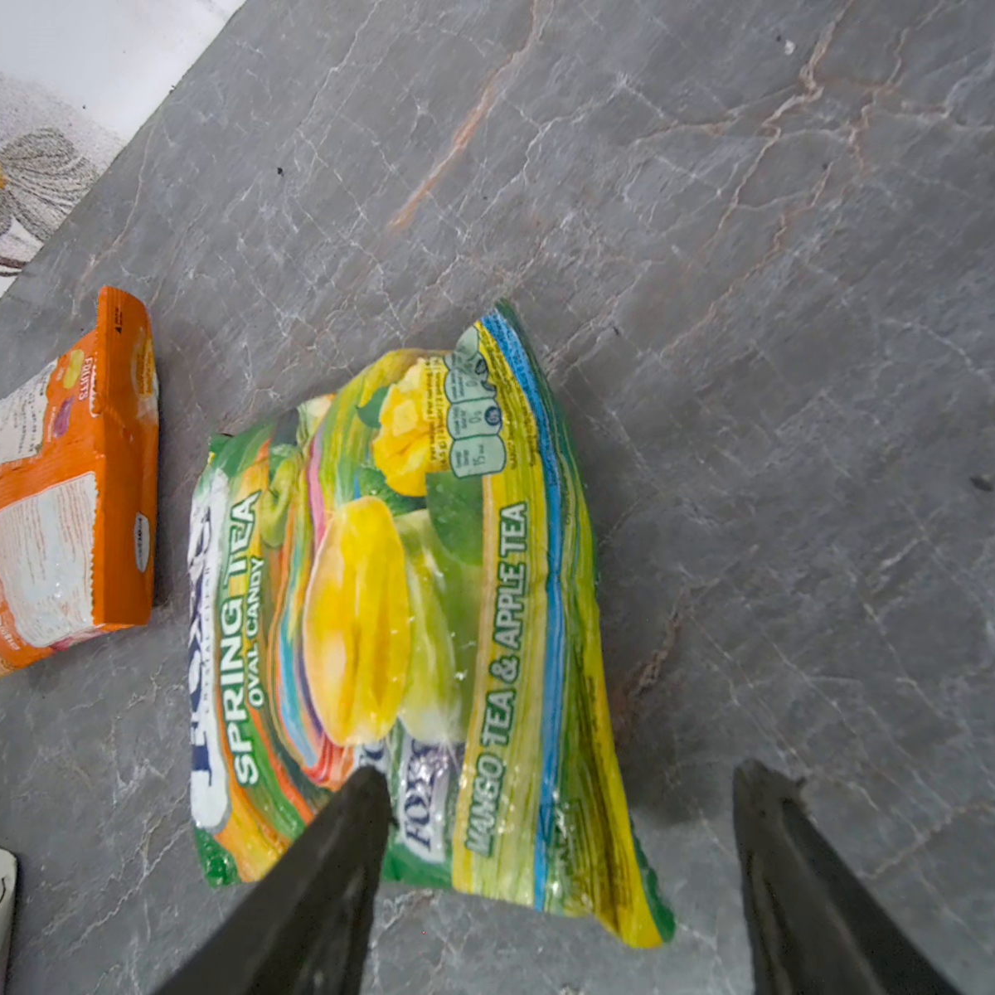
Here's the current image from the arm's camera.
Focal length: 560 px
Suppose the orange packet at (x=55, y=516) gets towed away from the green packet at (x=410, y=585). Which side of the orange packet at (x=55, y=516) is at the front, left or right?
a: right b: left

b

If this photo were mirrored horizontally, would the green packet at (x=410, y=585) appear to the left or right of the orange packet at (x=55, y=516)?
a: right b: left

b

Would a student be correct in claiming the camera is closer to the green packet at (x=410, y=585) than to the orange packet at (x=55, y=516)?
a: yes b: no

a

